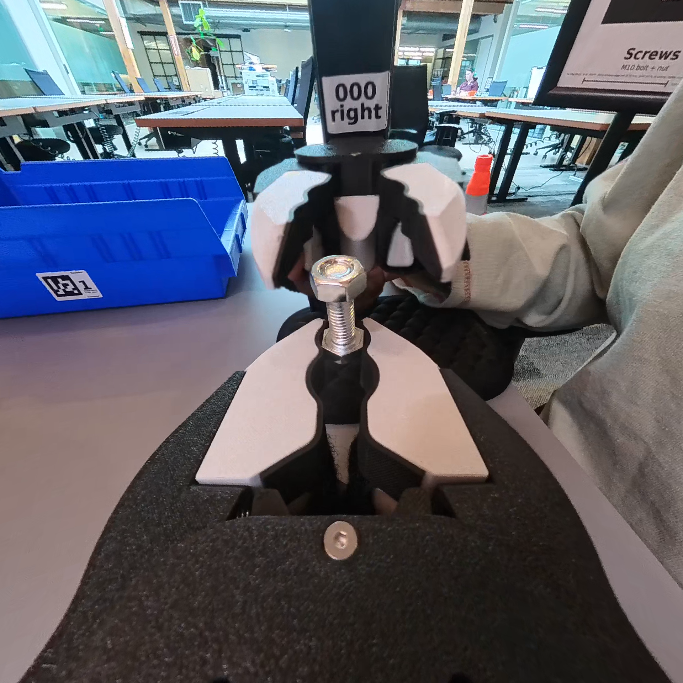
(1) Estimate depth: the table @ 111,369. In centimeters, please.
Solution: 23.2 cm
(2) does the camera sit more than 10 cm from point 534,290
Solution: yes
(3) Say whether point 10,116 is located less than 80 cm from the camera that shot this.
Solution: no
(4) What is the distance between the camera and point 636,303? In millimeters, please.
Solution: 187 mm
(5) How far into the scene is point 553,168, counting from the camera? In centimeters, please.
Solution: 394.7 cm
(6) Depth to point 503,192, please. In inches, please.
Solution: 112.4 in
